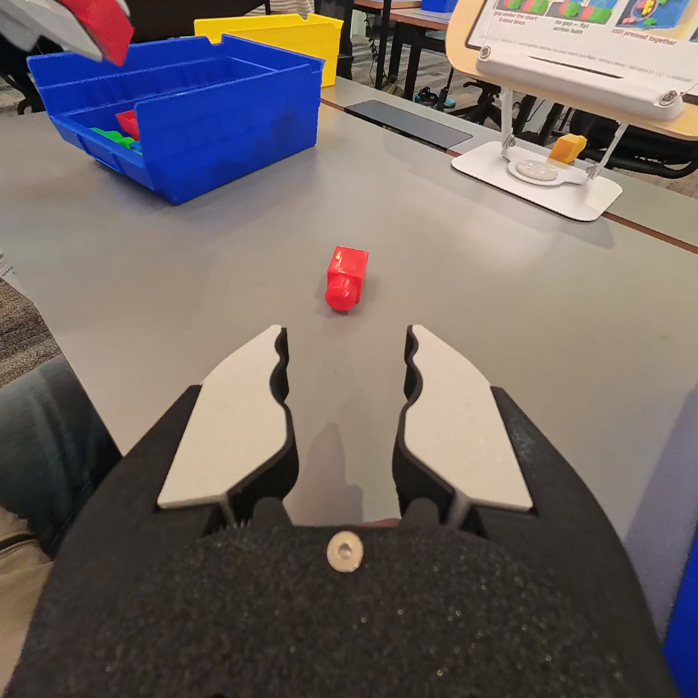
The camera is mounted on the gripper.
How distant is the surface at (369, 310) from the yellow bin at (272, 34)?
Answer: approximately 617 mm
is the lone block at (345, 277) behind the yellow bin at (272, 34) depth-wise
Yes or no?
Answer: no
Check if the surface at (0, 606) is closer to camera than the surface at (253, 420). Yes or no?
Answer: no
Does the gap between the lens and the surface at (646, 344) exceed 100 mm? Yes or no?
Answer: yes
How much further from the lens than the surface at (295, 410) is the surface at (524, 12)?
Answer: approximately 116 mm
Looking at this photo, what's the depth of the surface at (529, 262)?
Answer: approximately 331 mm
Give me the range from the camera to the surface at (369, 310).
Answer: approximately 273 mm
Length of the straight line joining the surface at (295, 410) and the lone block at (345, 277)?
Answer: approximately 121 mm
